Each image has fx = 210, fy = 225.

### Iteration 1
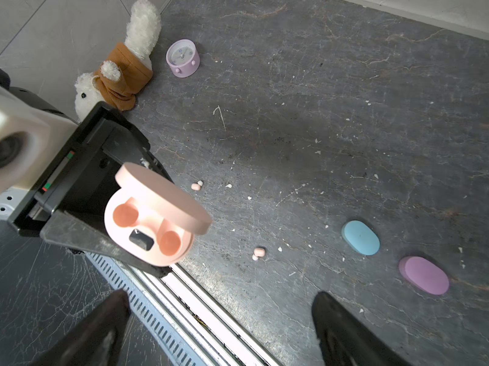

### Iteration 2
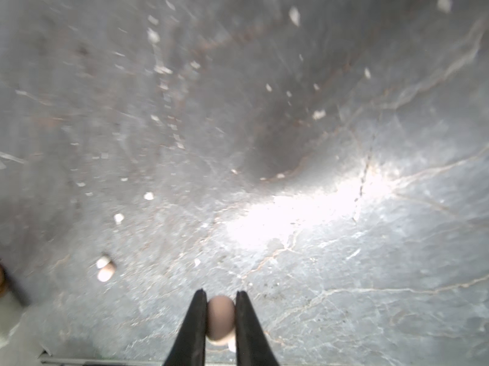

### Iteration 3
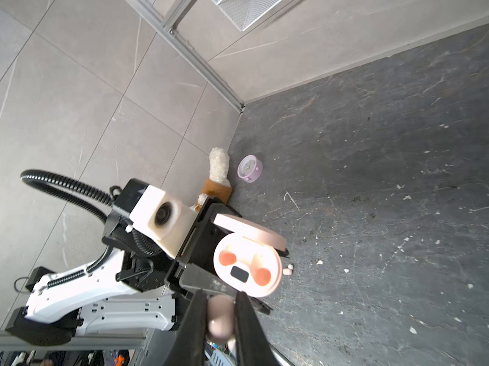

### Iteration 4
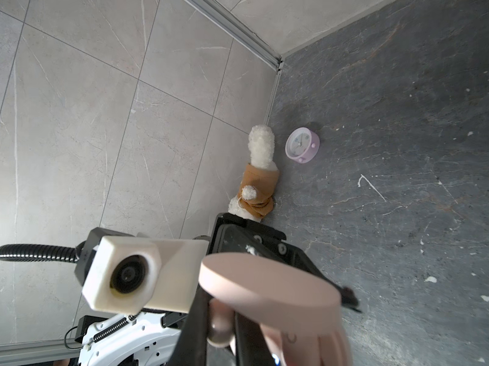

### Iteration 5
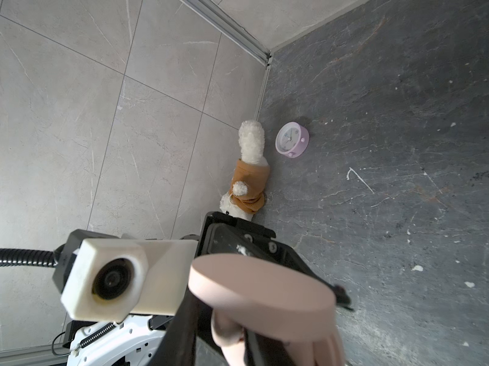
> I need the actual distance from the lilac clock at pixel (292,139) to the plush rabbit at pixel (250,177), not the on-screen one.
Roughly 5.8 inches in a straight line.
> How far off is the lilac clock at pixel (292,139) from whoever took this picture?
Approximately 22.4 inches.
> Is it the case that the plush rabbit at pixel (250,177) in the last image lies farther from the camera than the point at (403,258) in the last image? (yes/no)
yes
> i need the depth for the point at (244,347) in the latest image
About 3.6 inches from the camera.
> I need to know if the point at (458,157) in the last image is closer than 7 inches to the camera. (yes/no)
no
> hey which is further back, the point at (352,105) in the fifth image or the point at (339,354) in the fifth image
The point at (352,105) in the fifth image is the farther one.
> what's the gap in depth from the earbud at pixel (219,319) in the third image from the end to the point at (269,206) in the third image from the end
Roughly 21.0 inches farther from the camera.
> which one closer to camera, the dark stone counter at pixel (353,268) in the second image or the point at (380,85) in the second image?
Pretty sure it's the point at (380,85) in the second image.
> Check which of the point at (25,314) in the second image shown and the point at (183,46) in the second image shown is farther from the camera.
The point at (25,314) in the second image shown is the more distant one.
